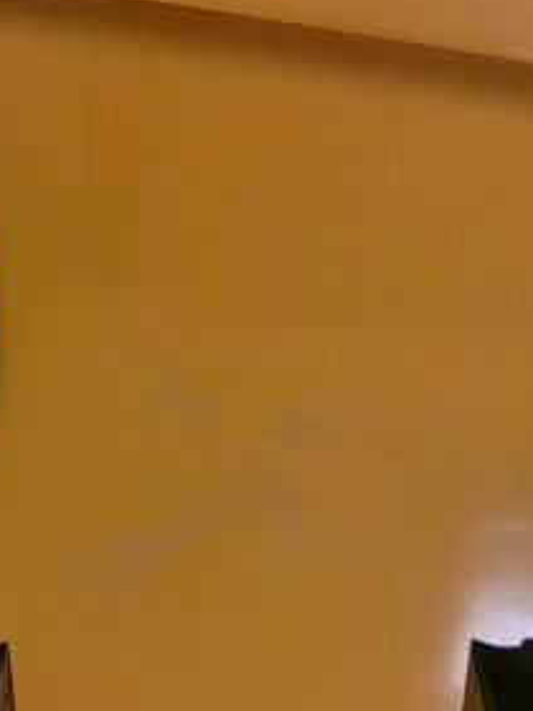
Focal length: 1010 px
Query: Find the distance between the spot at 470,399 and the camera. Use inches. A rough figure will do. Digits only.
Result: 12
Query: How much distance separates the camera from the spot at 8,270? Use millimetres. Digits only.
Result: 270
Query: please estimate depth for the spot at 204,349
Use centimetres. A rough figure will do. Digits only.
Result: 28
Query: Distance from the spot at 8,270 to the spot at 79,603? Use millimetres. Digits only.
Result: 106
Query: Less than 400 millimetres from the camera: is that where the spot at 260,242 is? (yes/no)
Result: yes
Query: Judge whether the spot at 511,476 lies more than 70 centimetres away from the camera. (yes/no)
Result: no
